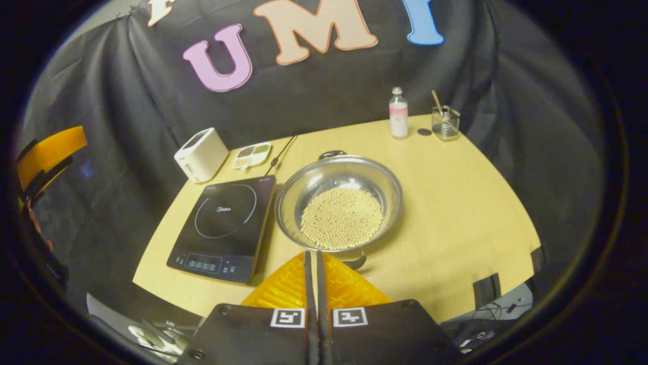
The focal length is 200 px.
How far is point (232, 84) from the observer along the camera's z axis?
1.952 ft

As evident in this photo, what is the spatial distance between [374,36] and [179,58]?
0.760 meters

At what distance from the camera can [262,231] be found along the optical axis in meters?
0.392

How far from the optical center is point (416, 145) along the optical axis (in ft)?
1.881

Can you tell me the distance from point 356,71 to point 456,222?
60.0cm

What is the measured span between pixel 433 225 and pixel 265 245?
0.372 metres

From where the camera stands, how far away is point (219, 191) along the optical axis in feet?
1.727

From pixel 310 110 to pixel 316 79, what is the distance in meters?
0.140

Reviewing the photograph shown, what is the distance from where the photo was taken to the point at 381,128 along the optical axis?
70.4cm

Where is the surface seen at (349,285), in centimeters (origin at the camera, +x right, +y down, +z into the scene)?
(1.6, 6.7, 9.8)

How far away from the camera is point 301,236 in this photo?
1.276 ft

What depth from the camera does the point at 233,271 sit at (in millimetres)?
318

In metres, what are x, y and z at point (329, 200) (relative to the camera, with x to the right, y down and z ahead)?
(0.015, 0.051, 0.483)

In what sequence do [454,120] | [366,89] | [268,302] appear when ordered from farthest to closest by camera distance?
[366,89] → [454,120] → [268,302]

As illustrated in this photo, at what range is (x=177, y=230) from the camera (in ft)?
1.654

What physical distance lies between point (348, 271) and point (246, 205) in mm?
403

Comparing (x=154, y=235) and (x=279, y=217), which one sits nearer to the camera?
(x=279, y=217)

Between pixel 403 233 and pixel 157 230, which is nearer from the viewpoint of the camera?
pixel 403 233

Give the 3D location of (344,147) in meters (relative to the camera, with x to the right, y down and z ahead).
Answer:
(0.071, -0.136, 0.660)

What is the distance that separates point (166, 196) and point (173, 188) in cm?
6.3

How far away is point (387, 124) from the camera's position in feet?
2.347

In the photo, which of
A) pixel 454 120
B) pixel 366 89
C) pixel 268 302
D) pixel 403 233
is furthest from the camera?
pixel 366 89
